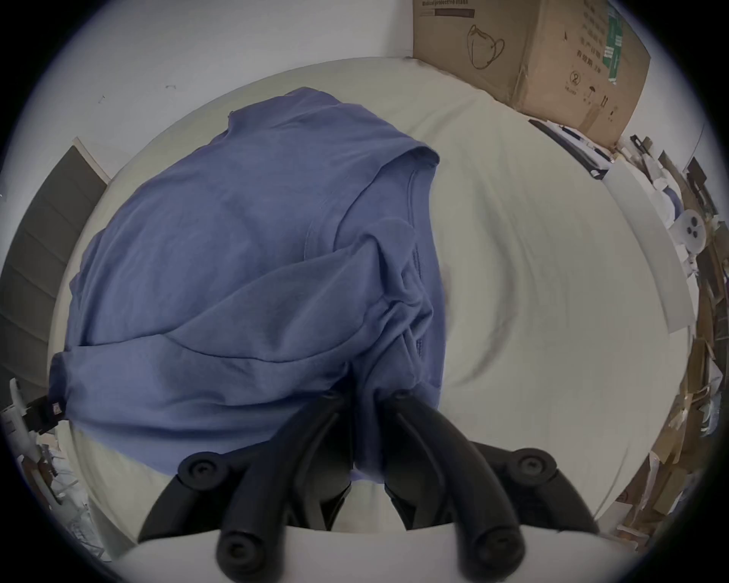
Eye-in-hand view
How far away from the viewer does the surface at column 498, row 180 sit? 5.8 inches
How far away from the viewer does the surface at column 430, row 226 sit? 5.1 inches
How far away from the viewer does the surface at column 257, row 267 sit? 4.9 inches
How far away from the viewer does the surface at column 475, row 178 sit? 5.8 inches
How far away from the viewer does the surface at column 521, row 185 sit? 5.8 inches
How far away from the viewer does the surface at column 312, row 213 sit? 5.2 inches
